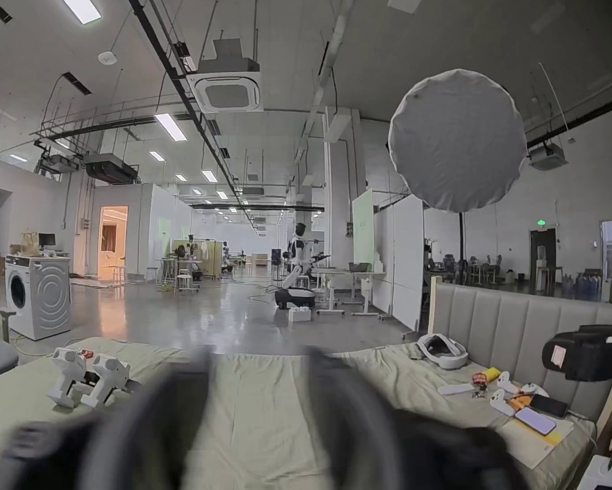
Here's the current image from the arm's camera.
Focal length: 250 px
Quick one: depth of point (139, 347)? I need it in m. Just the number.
1.01

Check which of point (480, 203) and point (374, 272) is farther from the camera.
point (374, 272)

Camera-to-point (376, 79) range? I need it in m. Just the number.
5.03

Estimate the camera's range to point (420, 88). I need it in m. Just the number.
1.05

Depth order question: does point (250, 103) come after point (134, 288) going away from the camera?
No.

